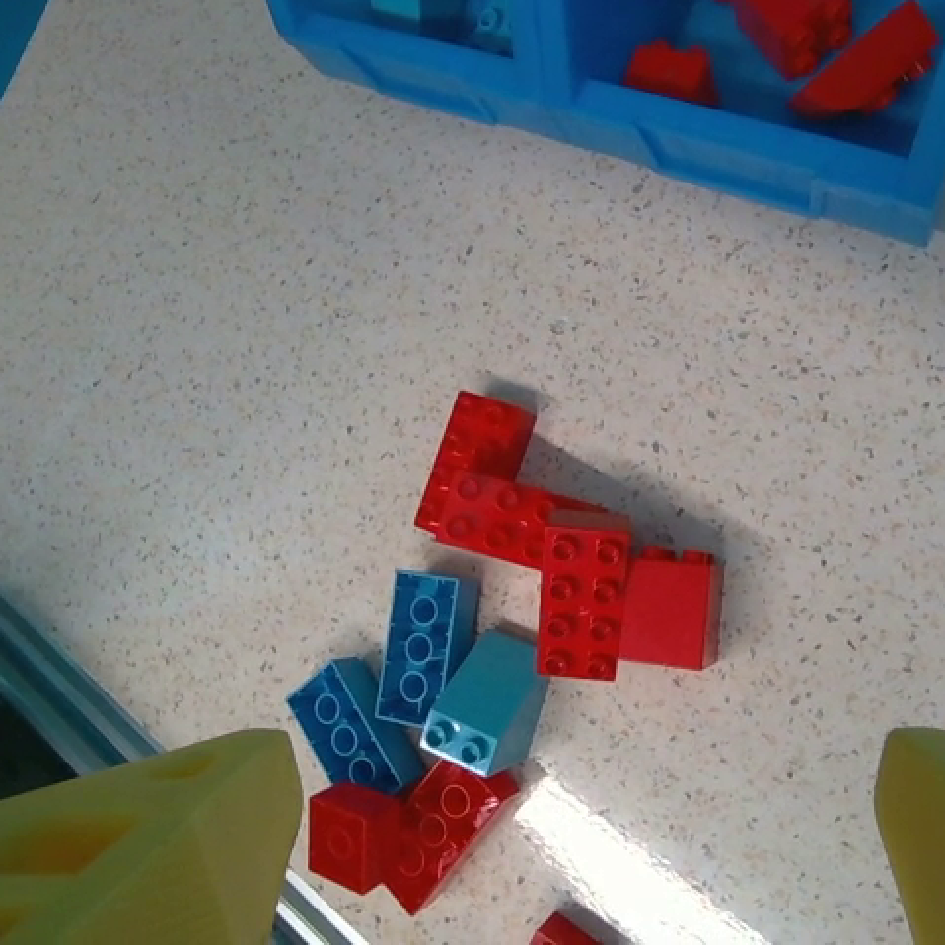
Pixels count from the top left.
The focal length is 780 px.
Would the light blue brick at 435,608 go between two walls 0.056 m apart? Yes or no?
Yes.
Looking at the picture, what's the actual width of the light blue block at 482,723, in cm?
4 cm.
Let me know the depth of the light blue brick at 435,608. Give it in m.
0.34 m.
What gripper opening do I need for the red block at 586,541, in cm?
3 cm.
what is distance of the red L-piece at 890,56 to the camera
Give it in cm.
28 cm.
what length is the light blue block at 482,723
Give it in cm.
6 cm.
